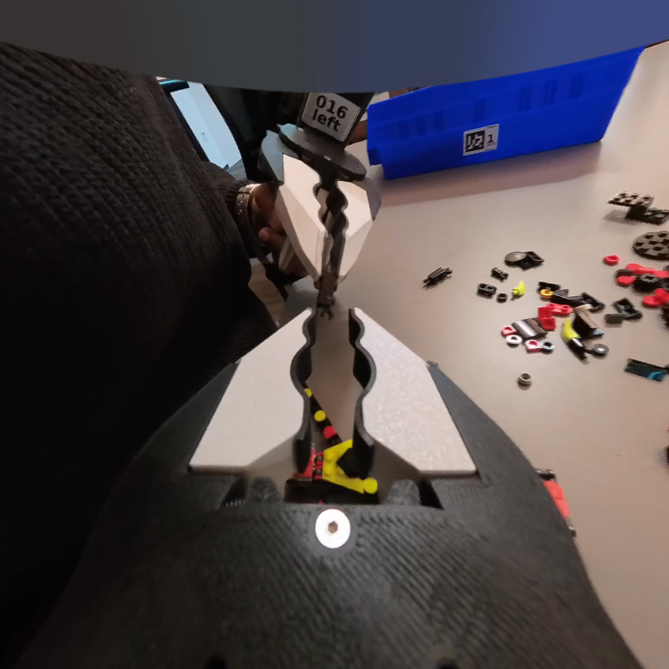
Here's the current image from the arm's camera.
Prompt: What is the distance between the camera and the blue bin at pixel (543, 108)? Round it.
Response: 33 cm

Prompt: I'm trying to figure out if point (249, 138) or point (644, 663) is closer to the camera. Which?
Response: point (644, 663)

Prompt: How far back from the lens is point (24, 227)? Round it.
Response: 11 cm

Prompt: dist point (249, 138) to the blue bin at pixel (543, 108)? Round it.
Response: 94 cm

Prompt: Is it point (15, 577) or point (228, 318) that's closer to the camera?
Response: point (15, 577)

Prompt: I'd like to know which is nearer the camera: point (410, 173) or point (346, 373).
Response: point (346, 373)

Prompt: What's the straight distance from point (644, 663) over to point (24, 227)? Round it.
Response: 29 cm

